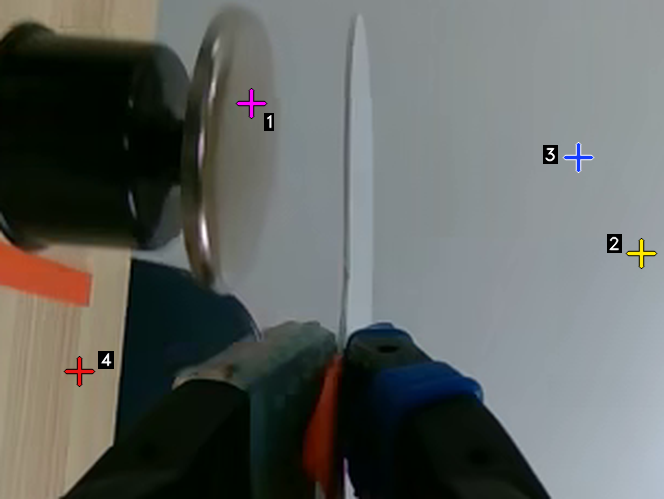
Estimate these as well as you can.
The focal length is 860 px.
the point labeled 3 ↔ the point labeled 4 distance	82.2 cm.
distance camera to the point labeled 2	123.0 cm.
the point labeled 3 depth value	113.1 cm.
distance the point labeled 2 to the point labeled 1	117.4 cm.
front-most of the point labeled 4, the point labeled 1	The point labeled 1.
